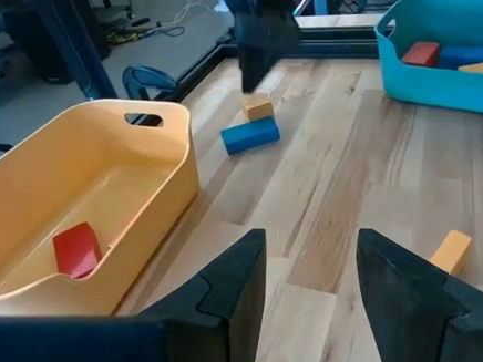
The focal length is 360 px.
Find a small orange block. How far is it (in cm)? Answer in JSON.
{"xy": [449, 258], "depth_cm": 22.2}
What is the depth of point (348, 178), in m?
0.33
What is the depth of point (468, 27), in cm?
43.6
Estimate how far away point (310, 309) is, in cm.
24.3
